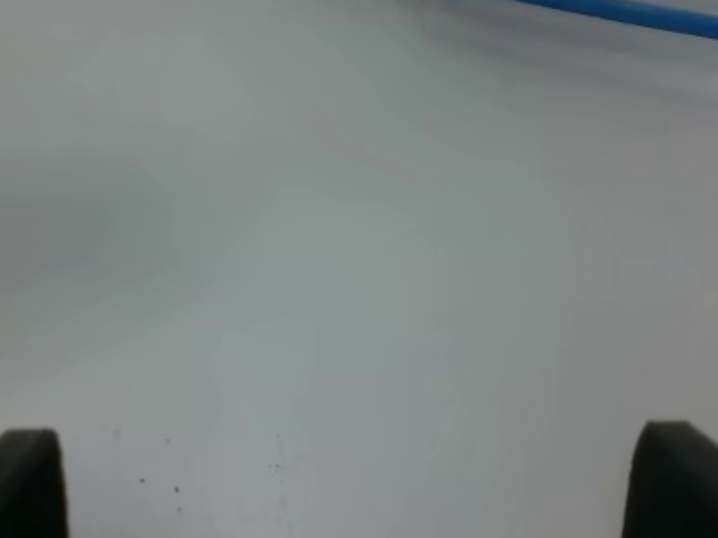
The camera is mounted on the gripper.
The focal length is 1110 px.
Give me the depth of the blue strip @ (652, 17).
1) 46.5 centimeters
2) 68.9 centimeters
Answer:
1
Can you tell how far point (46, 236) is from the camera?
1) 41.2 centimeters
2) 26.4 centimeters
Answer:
1
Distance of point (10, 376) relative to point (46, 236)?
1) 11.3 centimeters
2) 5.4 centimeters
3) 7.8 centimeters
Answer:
2
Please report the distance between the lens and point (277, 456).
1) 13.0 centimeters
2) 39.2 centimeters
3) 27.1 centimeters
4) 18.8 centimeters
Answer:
2
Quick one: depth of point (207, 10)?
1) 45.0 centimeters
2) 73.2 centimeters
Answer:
1
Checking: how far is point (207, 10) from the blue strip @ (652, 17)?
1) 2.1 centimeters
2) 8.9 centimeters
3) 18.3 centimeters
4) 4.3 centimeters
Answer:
3
